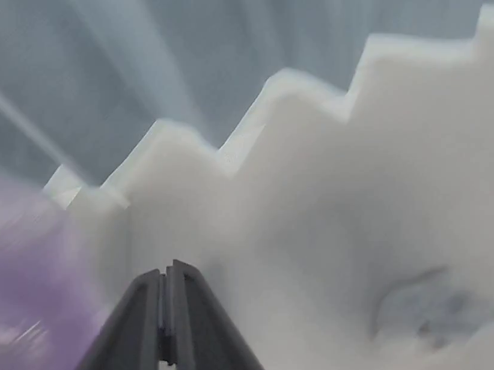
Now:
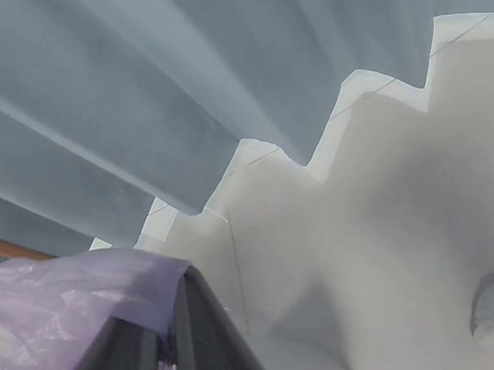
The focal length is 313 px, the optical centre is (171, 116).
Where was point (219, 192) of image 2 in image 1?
[124, 171]
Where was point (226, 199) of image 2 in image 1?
[130, 179]
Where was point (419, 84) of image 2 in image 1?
[344, 89]
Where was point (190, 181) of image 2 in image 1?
[95, 148]
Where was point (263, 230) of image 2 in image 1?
[162, 214]
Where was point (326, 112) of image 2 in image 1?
[247, 105]
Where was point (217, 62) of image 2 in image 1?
[141, 11]
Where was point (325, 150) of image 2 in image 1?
[239, 143]
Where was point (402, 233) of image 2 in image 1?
[307, 233]
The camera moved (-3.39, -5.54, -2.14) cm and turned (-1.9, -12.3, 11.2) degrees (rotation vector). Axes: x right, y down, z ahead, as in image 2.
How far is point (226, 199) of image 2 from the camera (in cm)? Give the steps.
In image 1: (130, 179)
Lens distortion: small
Without the rotation = (130, 179) rotated by (1.9, 12.3, -11.2) degrees = (209, 168)
Parallax in y = 168 - 199 = -31 px
Pixels from centre = 168 - 116 = 52 px
Depth = (focal length * move down - pixels from centre * move ahead) / parallax = (313 * (-5.54) - 52 * (-2.14)) / (-31) = (-1734.02 - (-111.28)) / (-31) = -1622.74 / (-31) = 52.3 cm
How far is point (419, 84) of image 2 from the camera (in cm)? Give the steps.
In image 1: (344, 89)
Lens distortion: too large to triangulate
Depth ~ 35.3 cm
